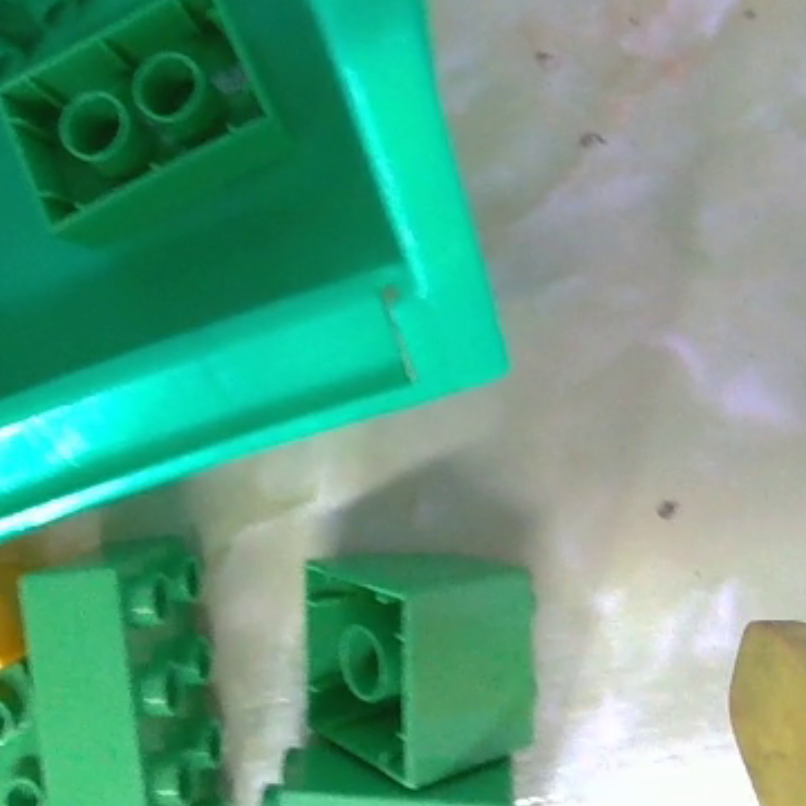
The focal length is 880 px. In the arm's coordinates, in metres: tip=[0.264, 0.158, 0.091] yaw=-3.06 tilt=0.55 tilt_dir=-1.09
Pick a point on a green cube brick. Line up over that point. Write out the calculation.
Green cube brick: at (415, 657)
Where the gripper would land: (414, 569)
Error right in the picture ≈ 0.001 m
Error up in the picture ≈ -0.013 m
Picture right, in the arm's axes = (cos(yaw), sin(yaw)) = (cos(-3.06), sin(-3.06)) = (-0.997, -0.082)
Picture up, in the arm's axes = (-sin(yaw), cos(yaw)) = (0.082, -0.997)
Move = error right × picture right + error up × picture up = 0.001 × (-0.997, -0.082) + (-0.013) × (0.082, -0.997) = (-0.002, 0.013) m
Goal = tip + move = (0.264, 0.158) + (-0.002, 0.013) = (0.262, 0.171) m
Distance to move = √((-0.002)² + 0.013²) = 0.013 m
Already lined up (within 0.02 m)? 0.013 < 0.02, so yes
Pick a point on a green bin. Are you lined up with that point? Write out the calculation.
Green bin: at (359, 90)
Where the gripper would land: (414, 569)
Error right in the picture ≈ 0.002 m
Error up in the picture ≈ 0.066 m
Picture right, in the arm's axes = (cos(yaw), sin(yaw)) = (cos(-3.06), sin(-3.06)) = (-0.997, -0.082)
Picture up, in the arm's axes = (-sin(yaw), cos(yaw)) = (0.082, -0.997)
Move = error right × picture right + error up × picture up = 0.002 × (-0.997, -0.082) + 0.066 × (0.082, -0.997) = (0.003, -0.066) m
Goal = tip + move = (0.264, 0.158) + (0.003, -0.066) = (0.267, 0.092) m
Distance to move = √(0.003² + (-0.066)²) = 0.066 m
Lined up (within 0.02 m)? 0.066 ≥ 0.02, so no
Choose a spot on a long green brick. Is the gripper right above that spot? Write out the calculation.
Long green brick: at (101, 715)
Where the gripper would land: (414, 569)
Error right in the picture ≈ -0.054 m
Error up in the picture ≈ -0.025 m
Picture right, in the arm's axes = (cos(yaw), sin(yaw)) = (cos(-3.06), sin(-3.06)) = (-0.997, -0.082)
Picture up, in the arm's axes = (-sin(yaw), cos(yaw)) = (0.082, -0.997)
Move = error right × picture right + error up × picture up = -0.054 × (-0.997, -0.082) + (-0.025) × (0.082, -0.997) = (0.052, 0.029) m
Goal = tip + move = (0.264, 0.158) + (0.052, 0.029) = (0.316, 0.187) m
Distance to move = √(0.052² + 0.029²) = 0.060 m
Lined up (within 0.02 m)? 0.060 ≥ 0.02, so no
